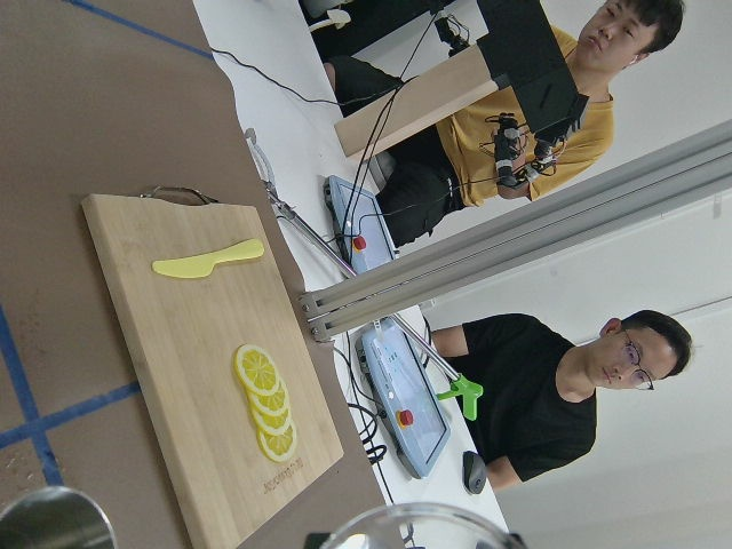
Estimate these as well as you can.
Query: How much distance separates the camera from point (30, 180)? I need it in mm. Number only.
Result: 431
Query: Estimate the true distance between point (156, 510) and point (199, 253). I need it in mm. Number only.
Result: 246
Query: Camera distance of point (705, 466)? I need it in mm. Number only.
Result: 2275
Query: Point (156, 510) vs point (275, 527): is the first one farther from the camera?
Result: Nope
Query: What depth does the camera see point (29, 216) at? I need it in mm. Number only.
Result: 419
